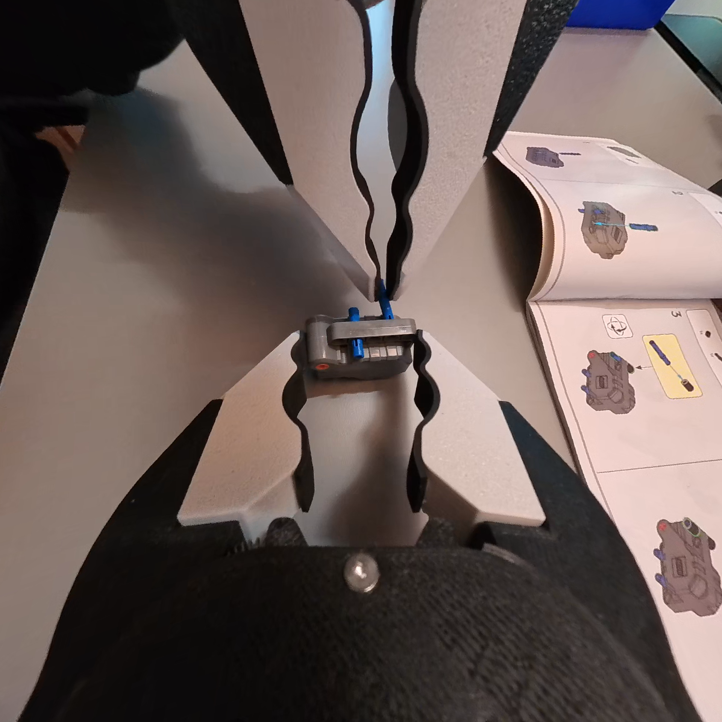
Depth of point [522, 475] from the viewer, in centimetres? 6.9 centimetres
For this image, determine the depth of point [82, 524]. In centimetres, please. 13.0 centimetres
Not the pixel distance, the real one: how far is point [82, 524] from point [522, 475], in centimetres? 17.4 centimetres
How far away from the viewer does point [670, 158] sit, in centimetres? 26.5 centimetres
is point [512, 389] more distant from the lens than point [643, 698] yep
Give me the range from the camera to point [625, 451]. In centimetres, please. 16.0 centimetres
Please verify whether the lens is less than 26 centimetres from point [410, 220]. yep
